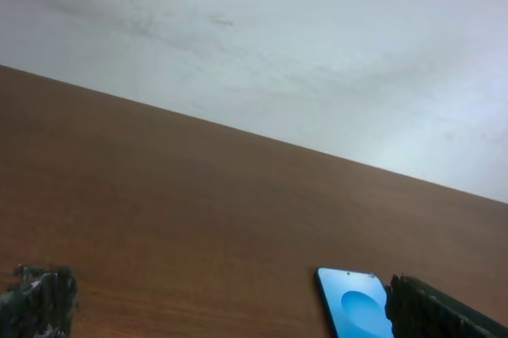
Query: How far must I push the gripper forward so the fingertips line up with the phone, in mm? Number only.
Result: 186
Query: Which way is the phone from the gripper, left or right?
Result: right
